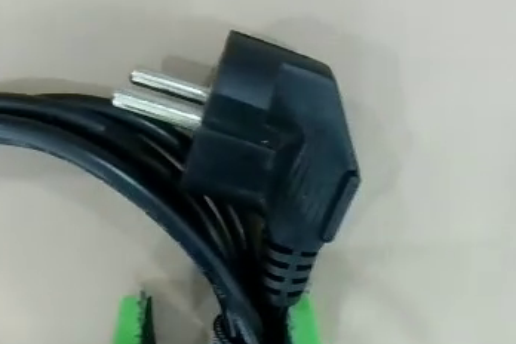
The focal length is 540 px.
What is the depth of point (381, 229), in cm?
14.4
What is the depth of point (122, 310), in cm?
14.4
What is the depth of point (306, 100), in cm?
10.8
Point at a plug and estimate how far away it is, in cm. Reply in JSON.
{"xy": [270, 150], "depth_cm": 11.1}
